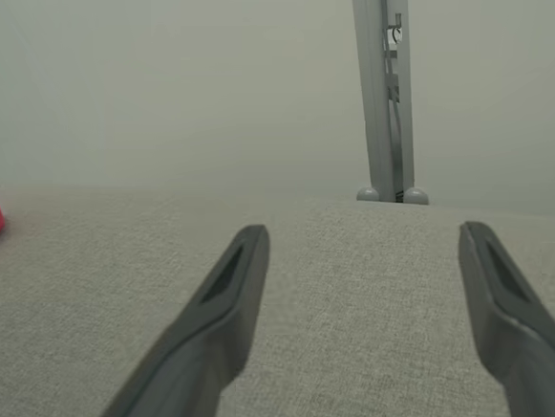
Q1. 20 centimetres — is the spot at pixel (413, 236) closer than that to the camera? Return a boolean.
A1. false

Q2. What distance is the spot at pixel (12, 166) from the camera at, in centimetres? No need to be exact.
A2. Measured from the camera, the spot at pixel (12, 166) is 112 centimetres away.

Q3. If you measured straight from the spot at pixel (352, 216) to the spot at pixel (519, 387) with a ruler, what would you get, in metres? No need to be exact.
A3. A string stretched from the spot at pixel (352, 216) to the spot at pixel (519, 387) would measure 0.34 metres.

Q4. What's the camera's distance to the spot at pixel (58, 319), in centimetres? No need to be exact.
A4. Along the camera's viewing axis, the spot at pixel (58, 319) is 33 centimetres out.

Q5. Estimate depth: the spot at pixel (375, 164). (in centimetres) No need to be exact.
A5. From the lens, the spot at pixel (375, 164) is about 71 centimetres away.

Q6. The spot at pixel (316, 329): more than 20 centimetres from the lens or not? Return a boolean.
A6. true

